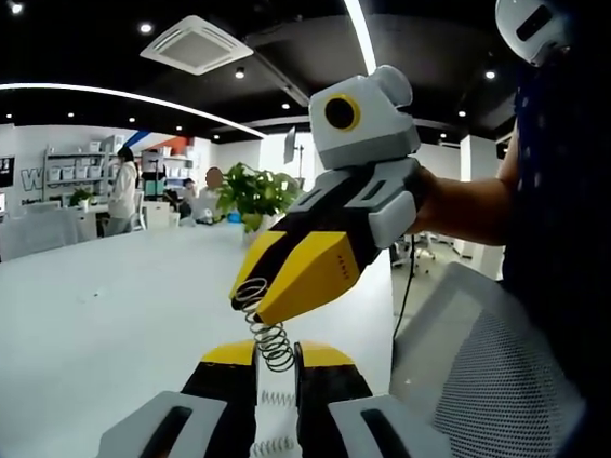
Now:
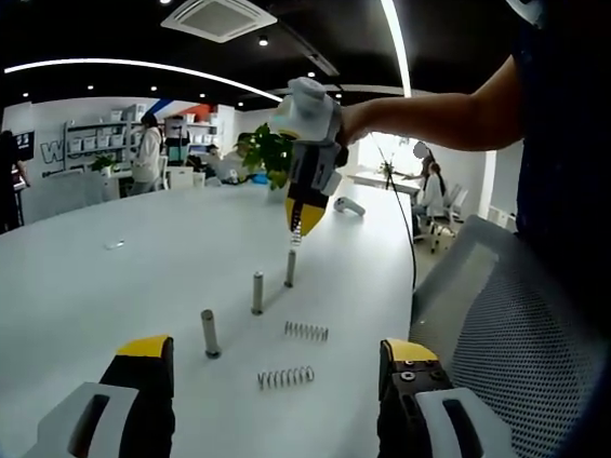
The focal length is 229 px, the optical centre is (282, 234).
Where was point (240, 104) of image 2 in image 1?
[216, 137]
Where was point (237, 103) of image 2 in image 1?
[213, 135]
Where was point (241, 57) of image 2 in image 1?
[217, 90]
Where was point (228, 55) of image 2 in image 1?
[205, 87]
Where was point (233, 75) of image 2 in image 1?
[209, 107]
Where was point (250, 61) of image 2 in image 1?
[226, 93]
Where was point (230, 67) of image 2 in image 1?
[207, 100]
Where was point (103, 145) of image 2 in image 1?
[81, 176]
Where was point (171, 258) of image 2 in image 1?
[146, 315]
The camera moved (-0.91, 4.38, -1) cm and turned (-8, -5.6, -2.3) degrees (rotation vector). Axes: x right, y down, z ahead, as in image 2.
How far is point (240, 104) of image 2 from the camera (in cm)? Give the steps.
In image 1: (216, 137)
Lens distortion: too large to triangulate
Estimated depth ~ 593.3 cm
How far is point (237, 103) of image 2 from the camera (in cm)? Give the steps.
In image 1: (213, 135)
Lens distortion: too large to triangulate
Estimated depth ~ 589.0 cm
